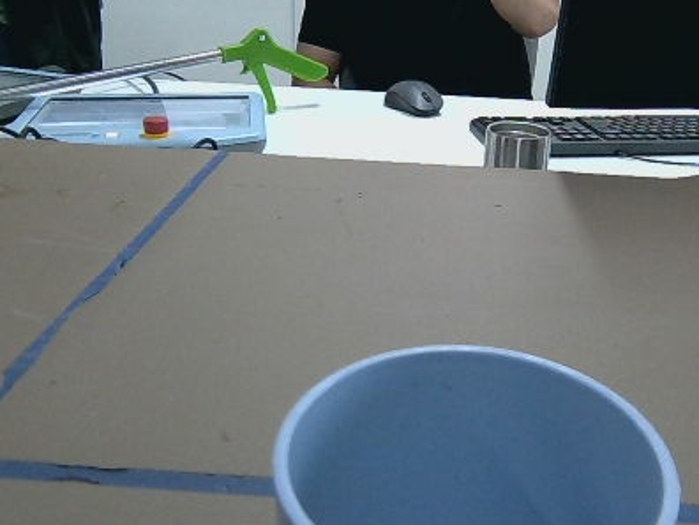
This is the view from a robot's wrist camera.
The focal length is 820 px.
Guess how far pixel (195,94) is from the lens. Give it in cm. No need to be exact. Roughly 115 centimeters.
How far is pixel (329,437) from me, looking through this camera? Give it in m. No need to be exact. Estimated at 0.19 meters.
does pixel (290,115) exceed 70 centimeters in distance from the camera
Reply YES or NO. YES
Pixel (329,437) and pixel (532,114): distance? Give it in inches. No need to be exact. About 44 inches, straight-line.
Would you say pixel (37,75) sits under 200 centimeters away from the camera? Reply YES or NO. YES
